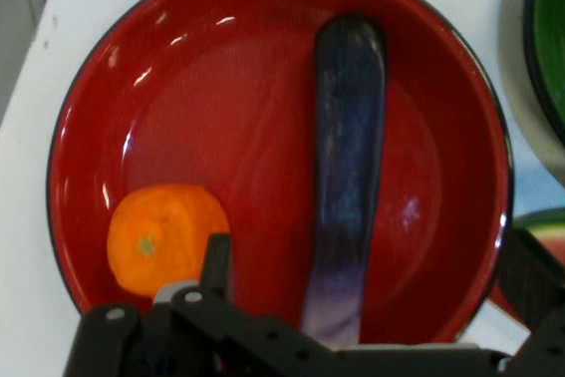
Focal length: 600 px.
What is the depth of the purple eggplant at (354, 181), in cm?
29.5
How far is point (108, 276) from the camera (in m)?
0.334
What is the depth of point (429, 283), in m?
0.308
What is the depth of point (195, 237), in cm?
30.1
